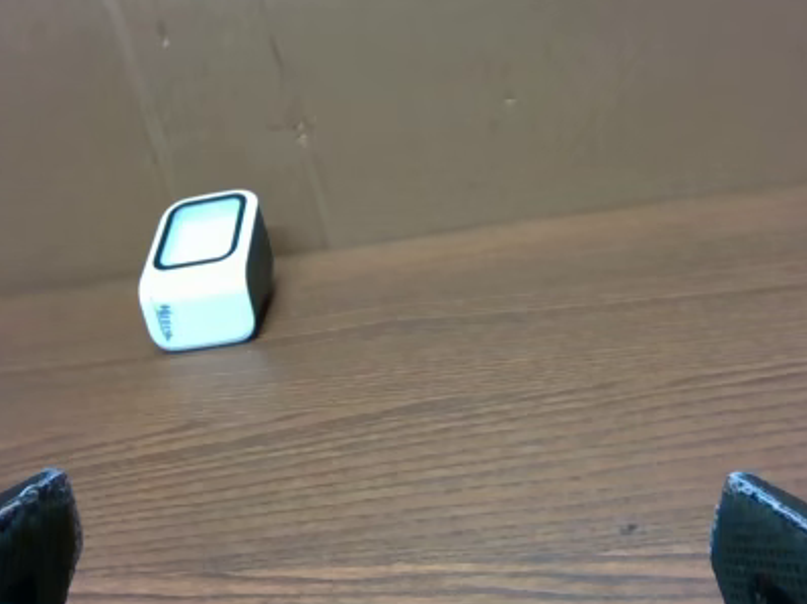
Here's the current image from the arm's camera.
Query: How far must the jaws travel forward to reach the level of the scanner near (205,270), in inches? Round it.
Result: 15 in
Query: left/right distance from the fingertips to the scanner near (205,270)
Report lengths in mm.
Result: 147 mm left
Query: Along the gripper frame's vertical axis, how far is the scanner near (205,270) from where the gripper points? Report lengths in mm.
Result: 143 mm down
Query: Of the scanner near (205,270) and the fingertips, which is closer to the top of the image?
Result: the scanner near (205,270)
